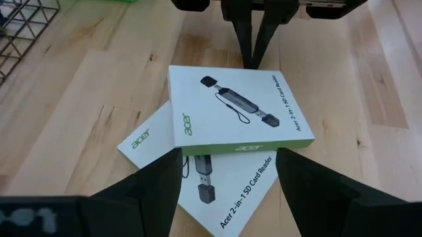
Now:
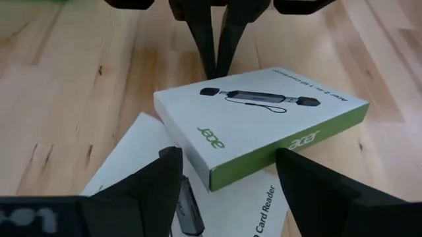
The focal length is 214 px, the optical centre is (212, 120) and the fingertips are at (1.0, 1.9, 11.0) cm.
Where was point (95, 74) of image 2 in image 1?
[147, 60]
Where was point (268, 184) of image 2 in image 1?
[265, 154]
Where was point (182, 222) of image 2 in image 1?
[197, 164]
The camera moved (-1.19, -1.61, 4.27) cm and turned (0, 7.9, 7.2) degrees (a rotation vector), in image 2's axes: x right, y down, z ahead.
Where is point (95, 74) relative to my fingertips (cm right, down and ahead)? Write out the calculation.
Same point in image 1: (147, 60)
Lens distortion: small
Without the rotation = (147, 60) rotated by (0, -7.9, -7.2) degrees = (106, 68)
Shift in x = 106 - 95 = 11 px
Pixels from centre = 106 - 212 = -106 px
Depth = (focal length * move right - pixels from centre * move ahead) / shift = (214 * (-1.19) - (-106) * 4.27) / 11 = (-254.66 - (-452.62)) / 11 = 197.96 / 11 = 18.0 cm
Right of the camera ~ -10.0 cm
Down from the camera ~ -3.9 cm
Offset = (right, down, depth) - fingertips = (-10.0, -3.9, 18.0) - (1.0, 1.9, 11.0) = (-11.0, -5.8, 7.0) cm
Is that point where the fingertips would close? no
